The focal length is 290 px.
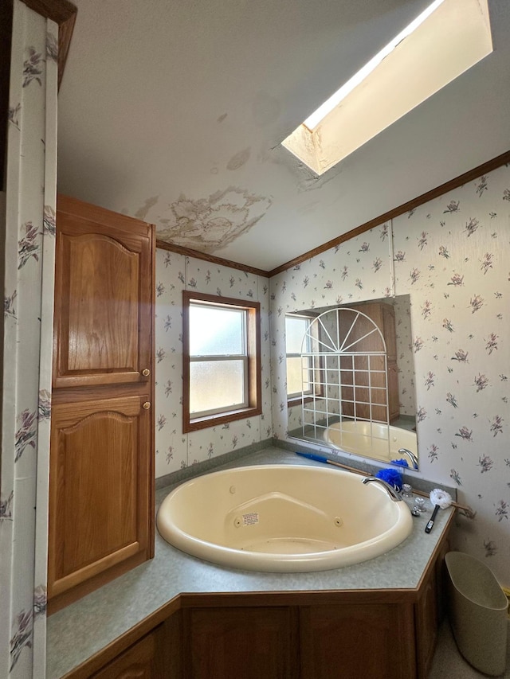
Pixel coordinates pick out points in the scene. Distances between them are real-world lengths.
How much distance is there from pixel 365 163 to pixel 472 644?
2.24 m

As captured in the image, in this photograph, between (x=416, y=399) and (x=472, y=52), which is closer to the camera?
(x=472, y=52)

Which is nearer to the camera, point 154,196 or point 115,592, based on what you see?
point 115,592

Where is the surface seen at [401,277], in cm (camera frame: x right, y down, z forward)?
(93, -40, 188)

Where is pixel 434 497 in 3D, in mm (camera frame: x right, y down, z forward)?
(986, 870, 1615)

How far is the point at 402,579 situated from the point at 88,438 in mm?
1278

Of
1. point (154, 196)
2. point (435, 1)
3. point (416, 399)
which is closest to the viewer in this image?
point (435, 1)

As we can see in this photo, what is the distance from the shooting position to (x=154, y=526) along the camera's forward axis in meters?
1.22

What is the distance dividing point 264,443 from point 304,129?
224 cm

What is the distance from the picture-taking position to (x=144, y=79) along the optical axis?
0.94m

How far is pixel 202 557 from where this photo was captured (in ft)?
4.05

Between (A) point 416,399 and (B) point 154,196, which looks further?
(A) point 416,399

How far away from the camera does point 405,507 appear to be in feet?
5.05

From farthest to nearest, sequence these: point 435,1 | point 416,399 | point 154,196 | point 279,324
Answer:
1. point 279,324
2. point 416,399
3. point 154,196
4. point 435,1

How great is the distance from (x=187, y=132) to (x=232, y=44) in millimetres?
333

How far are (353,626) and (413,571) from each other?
1.00 feet

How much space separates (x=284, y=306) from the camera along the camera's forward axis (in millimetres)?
2529

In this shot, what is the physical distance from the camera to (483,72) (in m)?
1.06

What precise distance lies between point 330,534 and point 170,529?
1127 mm

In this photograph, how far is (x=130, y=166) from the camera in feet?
4.13

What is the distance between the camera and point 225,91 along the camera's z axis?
1018 mm

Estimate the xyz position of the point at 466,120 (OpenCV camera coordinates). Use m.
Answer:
(0.91, -0.94, 1.26)

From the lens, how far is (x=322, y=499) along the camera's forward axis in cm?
201
